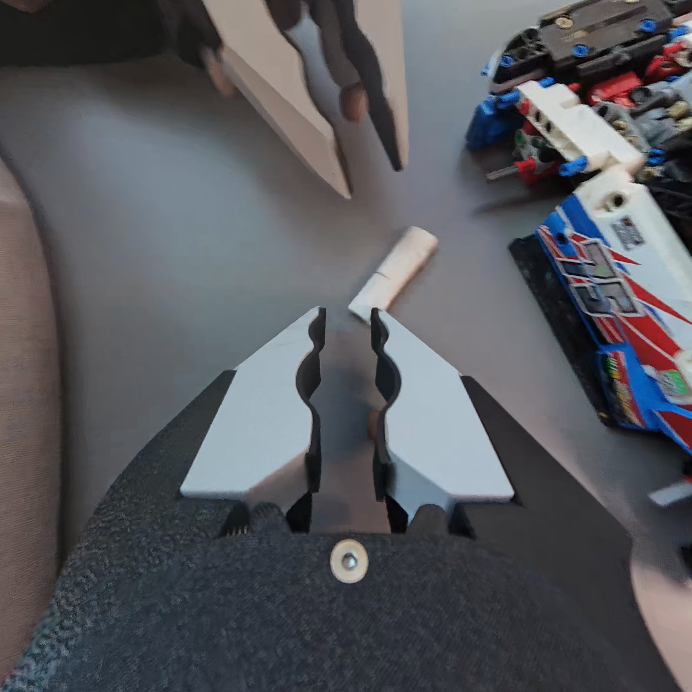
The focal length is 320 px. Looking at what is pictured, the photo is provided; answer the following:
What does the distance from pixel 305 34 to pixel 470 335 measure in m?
0.207

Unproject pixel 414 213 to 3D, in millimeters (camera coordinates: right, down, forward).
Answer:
(38, -72, 169)

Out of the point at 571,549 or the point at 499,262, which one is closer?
the point at 571,549

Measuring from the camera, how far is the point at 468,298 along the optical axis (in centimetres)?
16.0

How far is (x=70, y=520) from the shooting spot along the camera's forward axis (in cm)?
16.1

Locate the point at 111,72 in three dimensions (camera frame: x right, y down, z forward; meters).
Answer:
(-0.144, -0.171, 0.196)

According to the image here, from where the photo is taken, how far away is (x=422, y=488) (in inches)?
2.65

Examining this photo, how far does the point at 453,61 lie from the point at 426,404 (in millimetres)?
209

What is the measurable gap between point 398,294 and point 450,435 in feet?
0.331

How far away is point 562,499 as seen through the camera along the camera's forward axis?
62mm

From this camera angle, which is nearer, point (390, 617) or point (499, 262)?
point (390, 617)

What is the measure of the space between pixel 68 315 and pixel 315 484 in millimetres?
182

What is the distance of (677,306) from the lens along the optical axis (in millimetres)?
109

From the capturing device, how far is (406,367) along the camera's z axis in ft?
0.317

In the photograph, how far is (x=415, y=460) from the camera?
70 mm

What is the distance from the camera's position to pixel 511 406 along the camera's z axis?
0.494ft

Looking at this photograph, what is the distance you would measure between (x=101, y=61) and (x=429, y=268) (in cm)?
24.1

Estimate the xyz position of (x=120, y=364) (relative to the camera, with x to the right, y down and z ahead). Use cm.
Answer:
(-11.8, 0.9, 17.0)

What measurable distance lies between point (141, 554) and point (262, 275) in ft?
0.451

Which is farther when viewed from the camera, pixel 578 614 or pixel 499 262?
pixel 499 262

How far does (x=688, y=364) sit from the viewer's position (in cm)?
11.1
